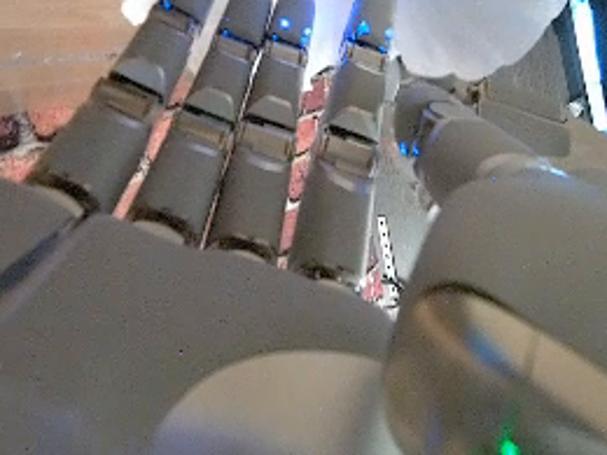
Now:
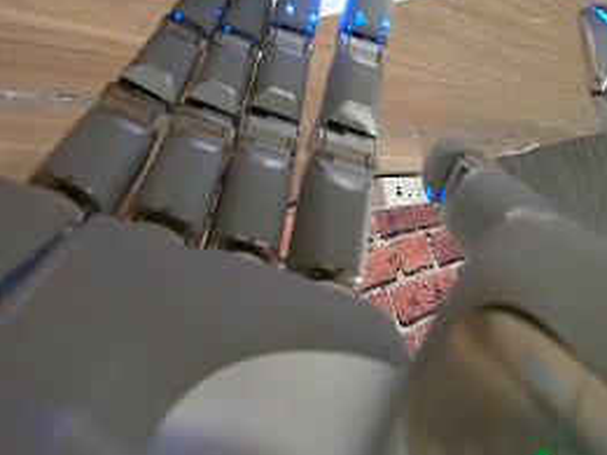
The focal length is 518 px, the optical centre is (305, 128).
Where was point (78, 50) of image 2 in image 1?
out of view
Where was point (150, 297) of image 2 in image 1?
on the gripper
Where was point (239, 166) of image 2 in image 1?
on the gripper
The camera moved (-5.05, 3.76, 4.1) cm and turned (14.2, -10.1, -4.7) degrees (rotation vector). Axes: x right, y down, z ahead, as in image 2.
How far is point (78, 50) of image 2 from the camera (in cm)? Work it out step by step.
Same point in image 1: out of view, so can't triangulate
Estimated depth ≈ 19.8 cm
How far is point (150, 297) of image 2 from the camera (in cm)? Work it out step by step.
Same point in image 1: it moves with the camera, so can't triangulate
Estimated depth ≈ 6.2 cm
